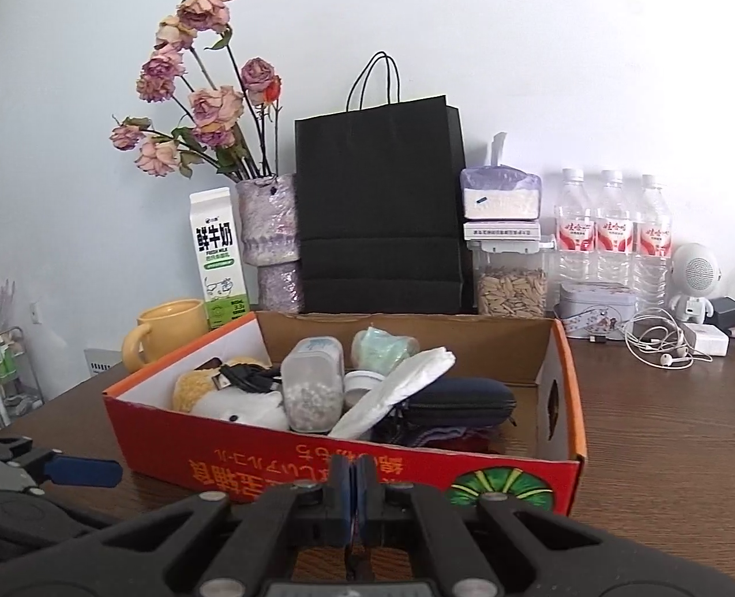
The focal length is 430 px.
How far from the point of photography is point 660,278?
535 mm

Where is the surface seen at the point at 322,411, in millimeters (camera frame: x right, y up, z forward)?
(-33, -84, 312)

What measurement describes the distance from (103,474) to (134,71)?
1.03m

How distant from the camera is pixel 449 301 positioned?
59.9cm

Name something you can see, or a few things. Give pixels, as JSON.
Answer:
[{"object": "cable", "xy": [251, 377]}]

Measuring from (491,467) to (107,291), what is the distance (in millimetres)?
1212

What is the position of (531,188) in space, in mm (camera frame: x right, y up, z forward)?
(208, 146, 511)

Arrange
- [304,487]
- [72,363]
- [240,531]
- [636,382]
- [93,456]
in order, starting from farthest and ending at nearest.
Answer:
[72,363] > [636,382] > [93,456] > [304,487] > [240,531]

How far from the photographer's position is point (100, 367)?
1190 mm

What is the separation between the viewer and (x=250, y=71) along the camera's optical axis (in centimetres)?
55.1

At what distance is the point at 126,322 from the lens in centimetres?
107.7

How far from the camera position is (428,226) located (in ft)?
1.93

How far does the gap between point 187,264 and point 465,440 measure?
0.84 meters

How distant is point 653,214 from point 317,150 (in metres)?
0.52

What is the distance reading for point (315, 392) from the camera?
313 mm

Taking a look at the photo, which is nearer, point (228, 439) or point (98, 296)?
point (228, 439)

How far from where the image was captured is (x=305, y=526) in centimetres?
8.2
